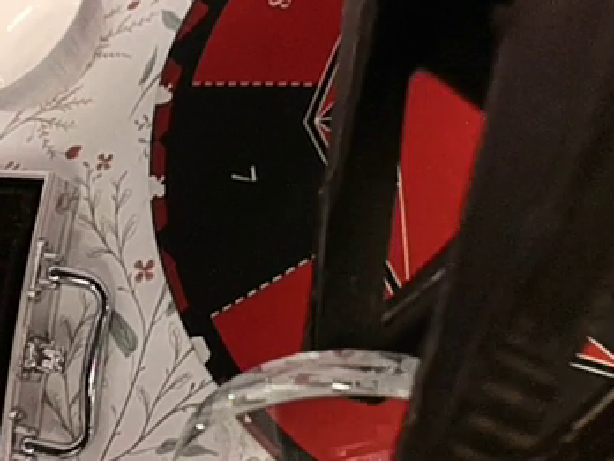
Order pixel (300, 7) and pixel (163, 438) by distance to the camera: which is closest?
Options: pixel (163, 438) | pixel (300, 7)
pixel (163, 438)
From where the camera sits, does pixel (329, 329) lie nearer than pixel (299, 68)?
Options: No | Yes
Yes
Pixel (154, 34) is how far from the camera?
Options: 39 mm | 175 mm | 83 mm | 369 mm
369 mm
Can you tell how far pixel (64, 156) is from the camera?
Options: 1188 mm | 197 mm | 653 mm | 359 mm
359 mm
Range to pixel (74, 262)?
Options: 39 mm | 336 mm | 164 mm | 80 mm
336 mm
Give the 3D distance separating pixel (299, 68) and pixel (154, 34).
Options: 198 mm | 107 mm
107 mm
